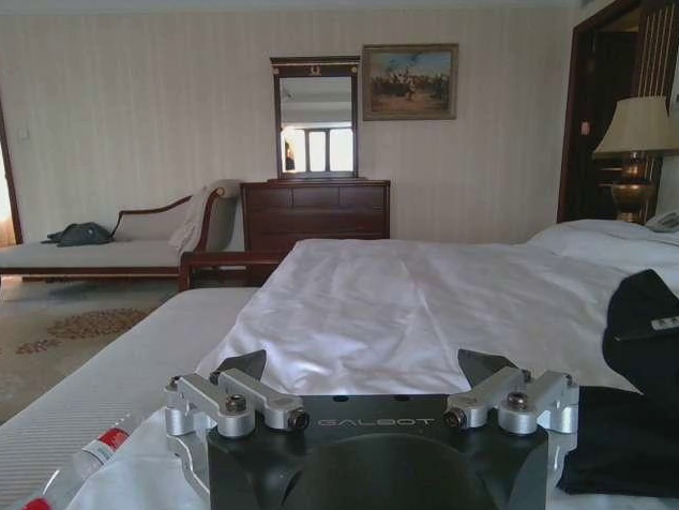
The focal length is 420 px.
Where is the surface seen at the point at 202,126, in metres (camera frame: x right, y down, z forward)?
(-1.164, -1.090, 3.619)

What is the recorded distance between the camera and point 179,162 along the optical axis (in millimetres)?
3666

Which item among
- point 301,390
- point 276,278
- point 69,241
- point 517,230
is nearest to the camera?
point 301,390

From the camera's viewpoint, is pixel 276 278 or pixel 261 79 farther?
pixel 261 79

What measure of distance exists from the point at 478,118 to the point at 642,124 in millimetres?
1475

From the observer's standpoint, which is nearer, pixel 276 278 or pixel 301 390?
pixel 301 390

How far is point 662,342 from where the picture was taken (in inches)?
14.41

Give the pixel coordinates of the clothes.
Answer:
[637, 416]

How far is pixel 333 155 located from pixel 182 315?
8.151ft

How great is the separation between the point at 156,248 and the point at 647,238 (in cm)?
296.9

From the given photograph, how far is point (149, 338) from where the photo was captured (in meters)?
1.233

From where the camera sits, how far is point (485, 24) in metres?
3.488

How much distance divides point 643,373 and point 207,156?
3693 millimetres

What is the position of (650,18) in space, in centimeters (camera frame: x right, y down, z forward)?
(190.0, -144.3, 259.6)

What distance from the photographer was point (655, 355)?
37.1cm

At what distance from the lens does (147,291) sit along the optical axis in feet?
10.935

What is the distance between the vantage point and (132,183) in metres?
3.692

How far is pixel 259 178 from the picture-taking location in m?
3.685
